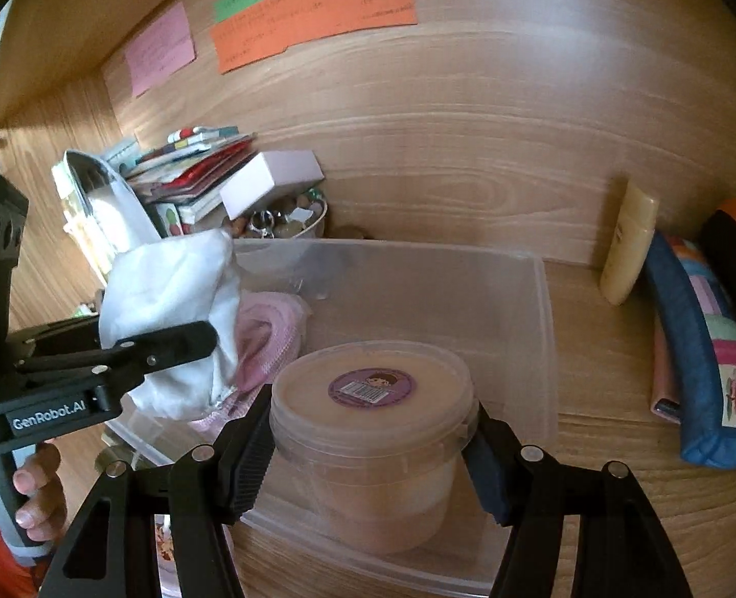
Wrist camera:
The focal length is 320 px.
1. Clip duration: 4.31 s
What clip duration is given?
The clip duration is 4.31 s.
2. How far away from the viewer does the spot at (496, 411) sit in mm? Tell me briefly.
Approximately 168 millimetres.
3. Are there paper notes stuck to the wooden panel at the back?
Yes, there are.
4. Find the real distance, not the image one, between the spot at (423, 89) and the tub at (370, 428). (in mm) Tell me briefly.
Somewhere around 243 millimetres.
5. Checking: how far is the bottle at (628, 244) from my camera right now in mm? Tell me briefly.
The bottle at (628, 244) sits about 172 millimetres away.
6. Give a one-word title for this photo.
Tidying
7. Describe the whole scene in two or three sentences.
Black grippers are working over a clear plastic bin on a wooden desk, with one holding a white cloth and another positioned around a round lidded tub. A pink cloth lies in the bin, and books, a small box and trinkets are piled behind it. Paper notes are stuck to the wooden back panel, and a yellowish bottle and a colourful fabric item are on the right.
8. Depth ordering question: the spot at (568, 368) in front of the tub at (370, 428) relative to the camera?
No
